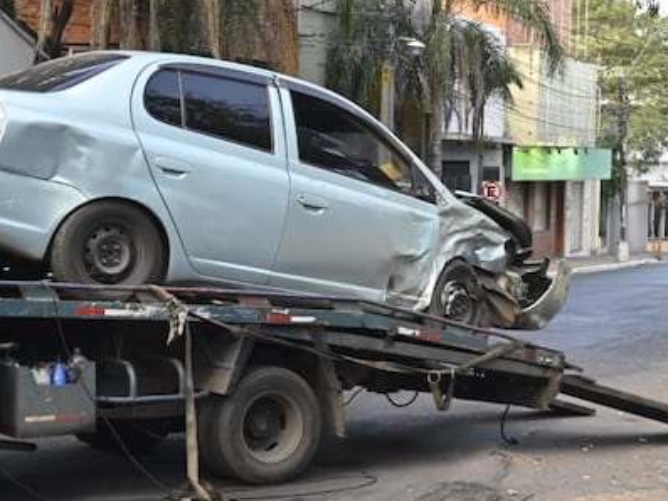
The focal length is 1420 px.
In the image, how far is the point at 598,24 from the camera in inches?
2365

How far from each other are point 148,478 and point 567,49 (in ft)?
157

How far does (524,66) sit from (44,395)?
40.8 m

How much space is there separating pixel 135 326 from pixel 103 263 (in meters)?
0.42

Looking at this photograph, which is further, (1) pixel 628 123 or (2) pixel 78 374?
(1) pixel 628 123

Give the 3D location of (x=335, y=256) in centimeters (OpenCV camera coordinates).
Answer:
(1, 4, 954)

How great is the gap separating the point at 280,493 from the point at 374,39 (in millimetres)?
22643

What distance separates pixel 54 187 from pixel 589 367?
977 centimetres

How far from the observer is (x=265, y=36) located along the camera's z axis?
21.2 metres

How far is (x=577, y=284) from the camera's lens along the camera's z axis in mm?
34415

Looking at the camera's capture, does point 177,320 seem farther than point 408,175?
No

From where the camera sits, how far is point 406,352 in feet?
31.5

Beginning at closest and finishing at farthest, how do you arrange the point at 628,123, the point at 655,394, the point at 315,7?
the point at 655,394
the point at 315,7
the point at 628,123

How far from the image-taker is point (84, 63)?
8.76 meters

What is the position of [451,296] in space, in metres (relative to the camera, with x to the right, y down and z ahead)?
(0.87, 0.34, 10.39)

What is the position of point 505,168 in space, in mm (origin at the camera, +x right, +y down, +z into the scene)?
(5846, -2786, 48026)

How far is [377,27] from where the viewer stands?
3051 cm

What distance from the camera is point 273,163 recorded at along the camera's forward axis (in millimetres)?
9180

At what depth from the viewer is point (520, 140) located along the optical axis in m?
48.2

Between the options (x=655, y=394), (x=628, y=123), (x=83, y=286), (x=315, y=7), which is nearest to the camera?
(x=83, y=286)

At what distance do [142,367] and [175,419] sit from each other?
0.55 metres

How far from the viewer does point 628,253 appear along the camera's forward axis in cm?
5536

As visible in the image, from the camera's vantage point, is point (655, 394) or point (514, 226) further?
point (655, 394)
